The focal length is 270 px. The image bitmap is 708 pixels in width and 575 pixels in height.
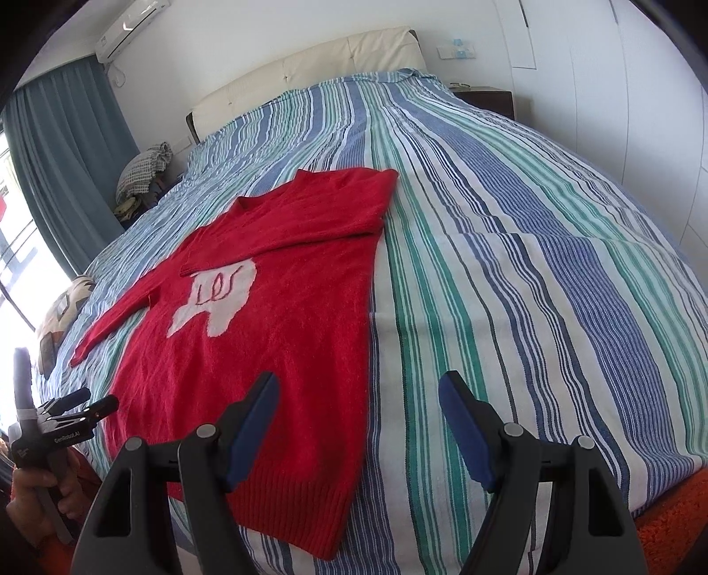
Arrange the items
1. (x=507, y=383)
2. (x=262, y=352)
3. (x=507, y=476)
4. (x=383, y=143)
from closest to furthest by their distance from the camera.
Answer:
(x=507, y=476)
(x=507, y=383)
(x=262, y=352)
(x=383, y=143)

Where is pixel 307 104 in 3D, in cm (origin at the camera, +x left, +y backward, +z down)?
(26.5, -115.7, -107.4)

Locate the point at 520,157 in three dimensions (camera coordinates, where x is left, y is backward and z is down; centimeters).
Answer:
(-23.6, -30.2, -21.4)

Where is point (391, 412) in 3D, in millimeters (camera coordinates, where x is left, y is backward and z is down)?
(-20, -150, 63)

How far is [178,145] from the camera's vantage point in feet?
5.417

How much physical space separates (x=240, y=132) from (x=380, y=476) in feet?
5.663

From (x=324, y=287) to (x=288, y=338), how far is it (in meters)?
0.054

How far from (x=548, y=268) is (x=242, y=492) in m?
0.273

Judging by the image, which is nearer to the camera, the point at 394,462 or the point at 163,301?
the point at 394,462

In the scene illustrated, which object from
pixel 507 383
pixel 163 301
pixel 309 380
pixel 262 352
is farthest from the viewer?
pixel 163 301

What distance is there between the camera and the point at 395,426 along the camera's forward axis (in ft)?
0.473

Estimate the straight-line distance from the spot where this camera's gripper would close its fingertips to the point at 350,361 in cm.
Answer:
4.0

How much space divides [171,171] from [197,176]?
1.031 m

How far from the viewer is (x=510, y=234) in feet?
0.693

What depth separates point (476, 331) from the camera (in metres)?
0.167

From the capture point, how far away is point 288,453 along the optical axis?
0.141m

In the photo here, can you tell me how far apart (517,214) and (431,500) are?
26.3cm

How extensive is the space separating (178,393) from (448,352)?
0.712 feet

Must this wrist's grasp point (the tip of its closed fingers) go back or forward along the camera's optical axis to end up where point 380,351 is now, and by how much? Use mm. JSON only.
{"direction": "forward", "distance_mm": 50}

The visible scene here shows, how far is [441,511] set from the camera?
106mm

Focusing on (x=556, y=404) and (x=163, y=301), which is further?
(x=163, y=301)

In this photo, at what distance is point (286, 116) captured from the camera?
117.3 cm

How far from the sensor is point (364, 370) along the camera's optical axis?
16.4 cm

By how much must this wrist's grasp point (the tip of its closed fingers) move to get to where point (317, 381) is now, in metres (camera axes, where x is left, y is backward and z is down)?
(0.027, -0.040, 0.012)

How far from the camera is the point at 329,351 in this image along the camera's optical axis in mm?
180

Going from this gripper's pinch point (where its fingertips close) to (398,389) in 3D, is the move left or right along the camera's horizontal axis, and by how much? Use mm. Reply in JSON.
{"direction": "right", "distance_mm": 24}

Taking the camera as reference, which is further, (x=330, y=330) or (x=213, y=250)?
(x=213, y=250)
